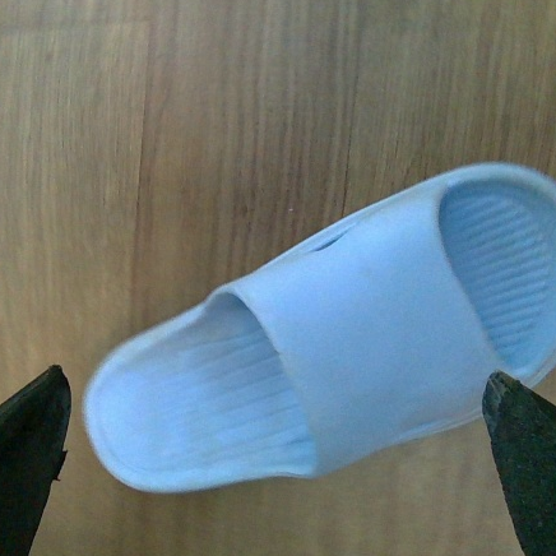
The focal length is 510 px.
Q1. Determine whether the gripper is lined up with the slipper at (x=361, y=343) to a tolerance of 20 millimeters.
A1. No

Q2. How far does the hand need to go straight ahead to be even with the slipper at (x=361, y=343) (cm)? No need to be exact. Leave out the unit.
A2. 7

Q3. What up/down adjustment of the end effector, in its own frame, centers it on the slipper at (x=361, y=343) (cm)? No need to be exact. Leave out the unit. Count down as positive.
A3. 4

